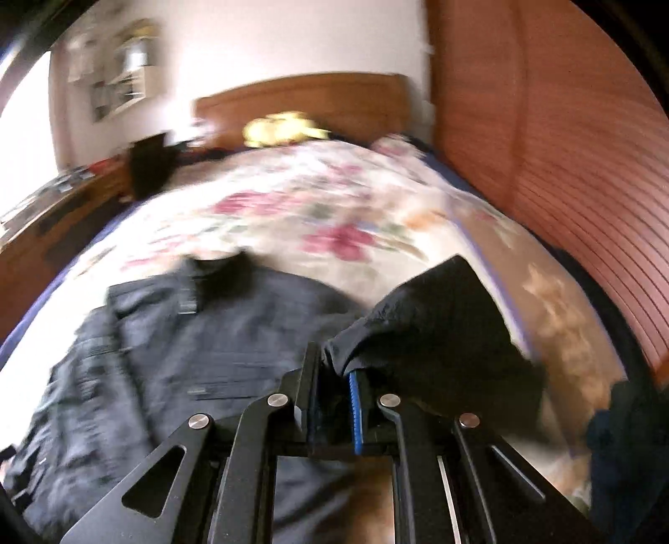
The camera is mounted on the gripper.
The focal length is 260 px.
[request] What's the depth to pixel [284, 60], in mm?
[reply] approximately 1238 millimetres
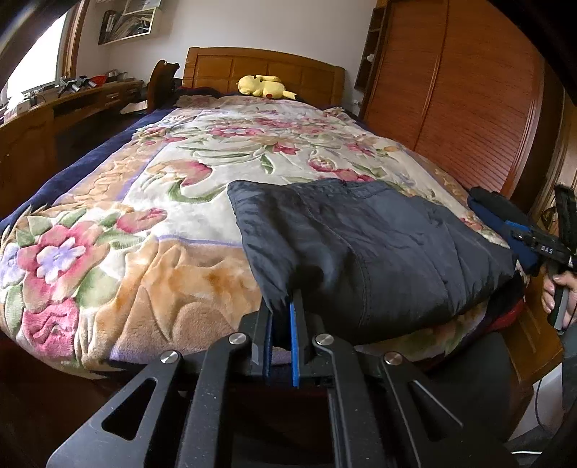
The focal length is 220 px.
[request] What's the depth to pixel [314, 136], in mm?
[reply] approximately 835 millimetres
